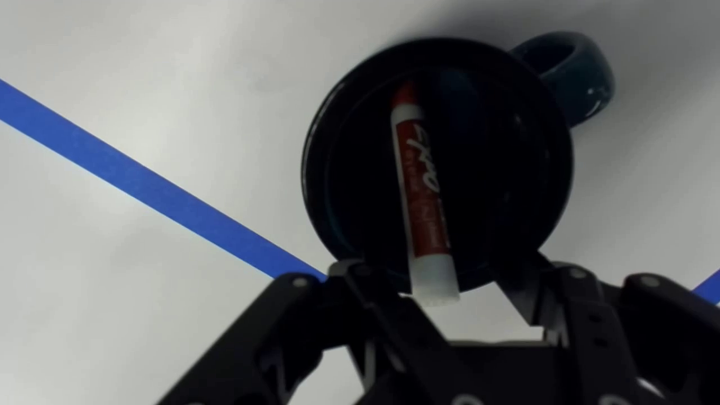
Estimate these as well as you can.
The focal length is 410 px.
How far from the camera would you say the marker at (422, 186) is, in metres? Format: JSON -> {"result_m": 0.169}
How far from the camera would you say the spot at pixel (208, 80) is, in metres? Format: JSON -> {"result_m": 0.226}
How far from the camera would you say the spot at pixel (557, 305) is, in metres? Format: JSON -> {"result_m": 0.104}
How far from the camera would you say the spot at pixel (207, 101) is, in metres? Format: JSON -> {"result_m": 0.231}
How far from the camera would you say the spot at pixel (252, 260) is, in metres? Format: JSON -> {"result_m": 0.277}
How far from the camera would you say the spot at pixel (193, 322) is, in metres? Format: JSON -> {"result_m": 0.301}
